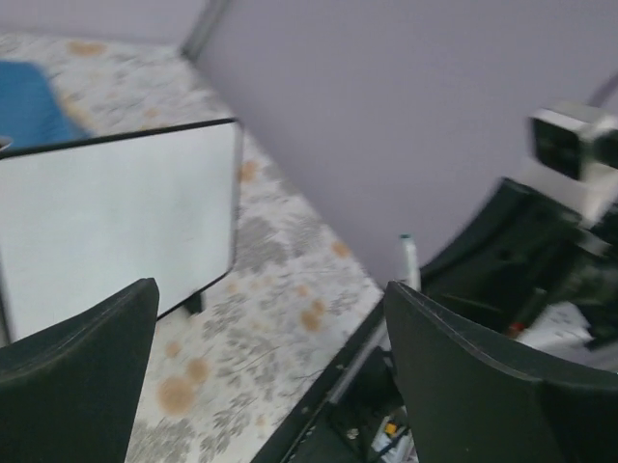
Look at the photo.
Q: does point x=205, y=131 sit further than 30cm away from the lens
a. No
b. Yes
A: b
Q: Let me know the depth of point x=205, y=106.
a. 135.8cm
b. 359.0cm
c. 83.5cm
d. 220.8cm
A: c
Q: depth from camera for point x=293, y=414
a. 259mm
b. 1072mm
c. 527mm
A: c
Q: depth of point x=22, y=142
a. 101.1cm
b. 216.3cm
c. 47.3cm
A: c
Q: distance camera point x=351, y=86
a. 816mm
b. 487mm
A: a
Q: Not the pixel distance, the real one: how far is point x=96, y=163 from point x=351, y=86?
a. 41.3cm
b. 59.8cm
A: b
